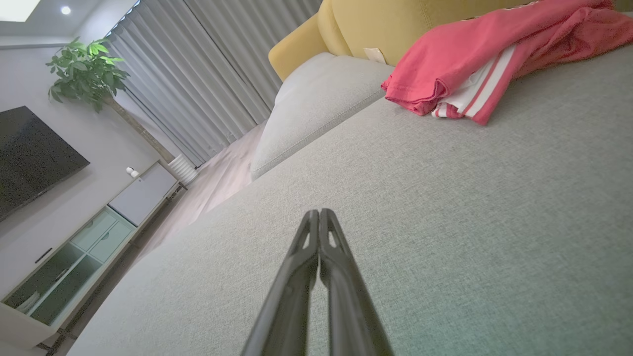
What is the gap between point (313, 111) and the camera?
0.733m

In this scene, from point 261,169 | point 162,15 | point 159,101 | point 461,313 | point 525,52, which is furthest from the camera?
point 159,101

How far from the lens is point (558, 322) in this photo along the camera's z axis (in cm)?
11.6

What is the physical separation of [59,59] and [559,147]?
411.1 cm

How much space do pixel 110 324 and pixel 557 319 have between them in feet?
1.841

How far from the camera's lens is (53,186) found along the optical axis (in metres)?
2.075

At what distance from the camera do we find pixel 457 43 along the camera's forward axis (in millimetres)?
267

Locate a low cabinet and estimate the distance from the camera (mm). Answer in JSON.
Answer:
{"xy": [94, 243], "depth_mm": 1891}

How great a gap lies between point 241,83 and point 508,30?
3917mm

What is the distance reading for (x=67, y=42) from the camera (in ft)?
9.874

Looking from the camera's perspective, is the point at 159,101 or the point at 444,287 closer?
the point at 444,287

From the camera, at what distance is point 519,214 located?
15.7cm

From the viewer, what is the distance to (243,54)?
11.111 ft

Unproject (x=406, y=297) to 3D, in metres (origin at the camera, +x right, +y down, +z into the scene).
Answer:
(0.061, 0.067, 0.163)

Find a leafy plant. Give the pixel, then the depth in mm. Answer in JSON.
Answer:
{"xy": [84, 68], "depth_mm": 2522}

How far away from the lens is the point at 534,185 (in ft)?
0.536

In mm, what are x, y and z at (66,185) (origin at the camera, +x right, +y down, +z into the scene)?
(-2377, -116, 2220)

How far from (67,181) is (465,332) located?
10.723 ft

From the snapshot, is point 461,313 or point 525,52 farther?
point 525,52
